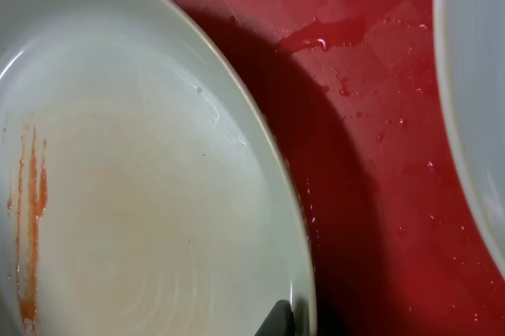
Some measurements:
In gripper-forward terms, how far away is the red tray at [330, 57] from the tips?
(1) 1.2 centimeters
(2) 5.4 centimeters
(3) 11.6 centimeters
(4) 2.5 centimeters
(4)
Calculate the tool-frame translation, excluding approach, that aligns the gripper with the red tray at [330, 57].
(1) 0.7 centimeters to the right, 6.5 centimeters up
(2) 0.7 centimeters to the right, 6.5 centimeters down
(1)
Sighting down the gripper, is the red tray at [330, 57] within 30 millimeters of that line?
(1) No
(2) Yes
(1)
